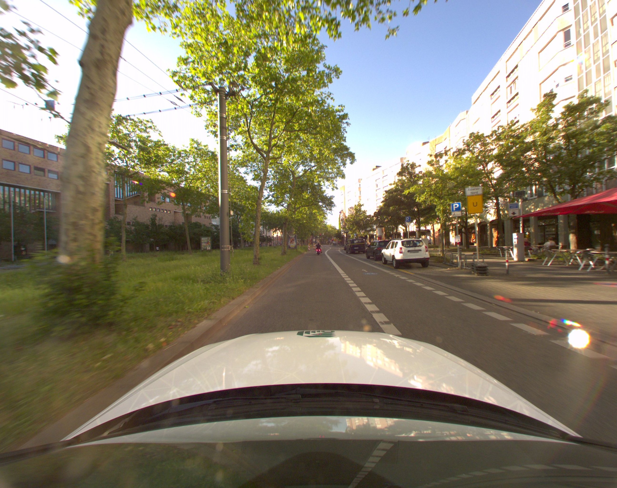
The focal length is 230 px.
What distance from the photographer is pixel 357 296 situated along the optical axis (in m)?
6.37

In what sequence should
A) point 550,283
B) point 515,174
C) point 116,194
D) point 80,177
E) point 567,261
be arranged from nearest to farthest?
point 80,177
point 550,283
point 567,261
point 515,174
point 116,194

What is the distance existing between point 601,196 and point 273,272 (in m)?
13.4

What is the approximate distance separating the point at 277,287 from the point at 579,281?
9563mm

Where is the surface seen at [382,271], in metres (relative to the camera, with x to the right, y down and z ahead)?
(3.47, 1.43, 11.53)

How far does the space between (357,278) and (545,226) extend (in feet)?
87.4

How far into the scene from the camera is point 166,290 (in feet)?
19.5

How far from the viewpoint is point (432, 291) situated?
685 centimetres

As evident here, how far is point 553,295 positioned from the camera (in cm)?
580

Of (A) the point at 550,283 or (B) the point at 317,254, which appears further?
(B) the point at 317,254

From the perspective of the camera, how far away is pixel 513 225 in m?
24.5

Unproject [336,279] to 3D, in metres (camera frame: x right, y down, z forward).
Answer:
(0.94, 1.45, 9.18)

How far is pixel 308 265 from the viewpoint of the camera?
50.1 ft

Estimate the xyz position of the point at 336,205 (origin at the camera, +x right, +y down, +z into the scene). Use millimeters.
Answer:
(3433, -5301, 33148)

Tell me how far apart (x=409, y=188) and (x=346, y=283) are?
1012 centimetres

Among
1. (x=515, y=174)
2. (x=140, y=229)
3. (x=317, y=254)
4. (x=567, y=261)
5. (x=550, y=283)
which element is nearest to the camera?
(x=550, y=283)

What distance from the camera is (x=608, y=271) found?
8.69m

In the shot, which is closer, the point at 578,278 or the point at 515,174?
the point at 578,278

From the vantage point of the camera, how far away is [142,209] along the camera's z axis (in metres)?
59.5

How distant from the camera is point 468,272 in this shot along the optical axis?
9.72 m

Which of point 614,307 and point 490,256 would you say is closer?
point 614,307

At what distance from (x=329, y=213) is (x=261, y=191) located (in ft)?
74.1

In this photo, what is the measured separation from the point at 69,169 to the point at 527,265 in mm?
15780
